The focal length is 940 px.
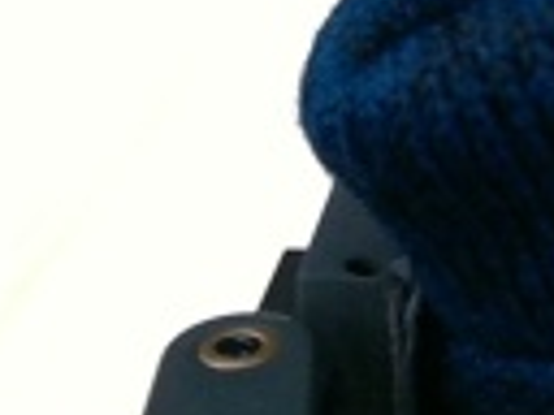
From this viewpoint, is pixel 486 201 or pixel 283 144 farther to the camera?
pixel 283 144

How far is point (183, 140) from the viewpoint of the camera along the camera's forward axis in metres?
0.29

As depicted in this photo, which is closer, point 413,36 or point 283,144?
point 413,36

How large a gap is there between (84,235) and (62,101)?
0.203 feet

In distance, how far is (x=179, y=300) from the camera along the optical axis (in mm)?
262

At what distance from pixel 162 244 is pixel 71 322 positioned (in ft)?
0.10

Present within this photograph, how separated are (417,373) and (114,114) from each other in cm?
24.8

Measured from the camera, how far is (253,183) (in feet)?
0.89

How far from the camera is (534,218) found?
0.07 m

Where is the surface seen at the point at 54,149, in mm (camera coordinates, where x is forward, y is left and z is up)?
(321, 68, 19)

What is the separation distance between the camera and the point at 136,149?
0.30 m

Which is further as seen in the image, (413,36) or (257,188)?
(257,188)

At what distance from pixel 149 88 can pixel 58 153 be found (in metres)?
0.04

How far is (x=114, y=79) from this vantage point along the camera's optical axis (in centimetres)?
32.7

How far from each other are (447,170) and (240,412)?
2.2 centimetres

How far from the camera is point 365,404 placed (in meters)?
0.08

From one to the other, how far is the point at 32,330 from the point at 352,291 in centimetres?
21.5

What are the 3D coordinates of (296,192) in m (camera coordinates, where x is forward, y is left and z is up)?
(0.263, -0.006, 0.004)

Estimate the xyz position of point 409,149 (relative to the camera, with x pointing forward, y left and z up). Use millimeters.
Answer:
(66, -9, 4)

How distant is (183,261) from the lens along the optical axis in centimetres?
26.8

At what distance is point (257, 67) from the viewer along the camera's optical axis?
0.978 feet
